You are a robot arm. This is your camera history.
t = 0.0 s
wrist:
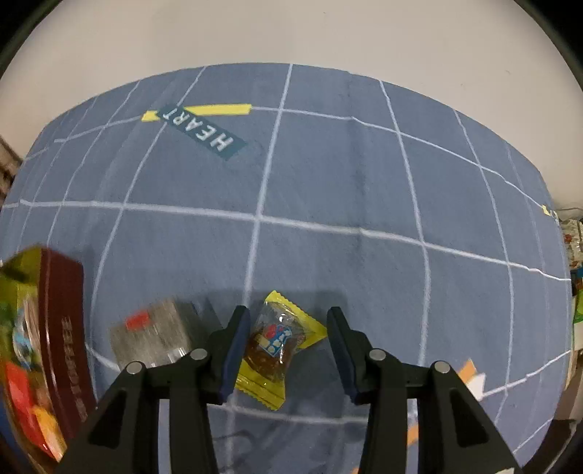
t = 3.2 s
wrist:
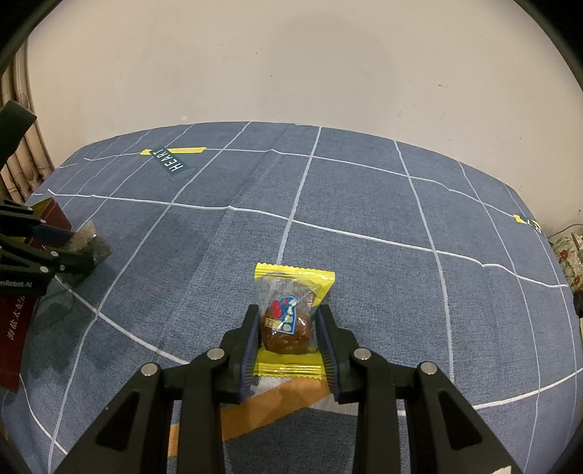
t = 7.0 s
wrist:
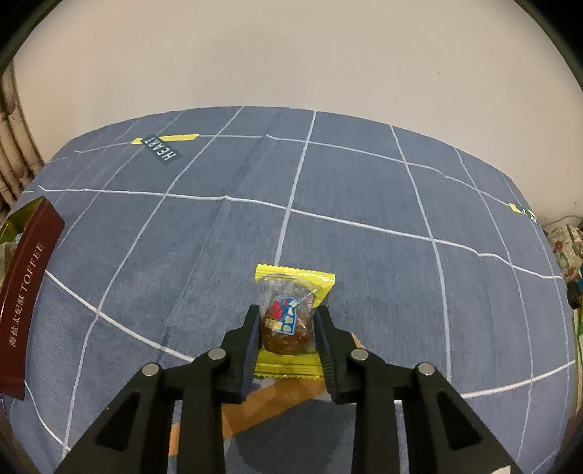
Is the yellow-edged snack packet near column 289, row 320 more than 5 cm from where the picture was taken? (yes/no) yes
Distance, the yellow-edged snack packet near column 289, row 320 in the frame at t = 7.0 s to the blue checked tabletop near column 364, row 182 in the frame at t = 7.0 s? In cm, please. 16.2
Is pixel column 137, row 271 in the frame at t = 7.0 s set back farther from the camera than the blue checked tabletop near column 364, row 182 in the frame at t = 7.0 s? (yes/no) no
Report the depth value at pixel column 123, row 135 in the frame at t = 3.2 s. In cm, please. 40.7
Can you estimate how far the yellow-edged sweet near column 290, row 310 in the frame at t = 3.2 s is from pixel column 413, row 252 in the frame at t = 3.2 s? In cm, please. 11.8
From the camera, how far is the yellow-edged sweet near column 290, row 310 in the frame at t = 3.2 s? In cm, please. 10.1
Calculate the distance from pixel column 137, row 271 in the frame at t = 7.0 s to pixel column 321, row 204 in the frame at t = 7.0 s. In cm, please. 15.7
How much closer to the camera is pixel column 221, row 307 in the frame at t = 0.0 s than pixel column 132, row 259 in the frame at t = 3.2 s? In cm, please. 2.3
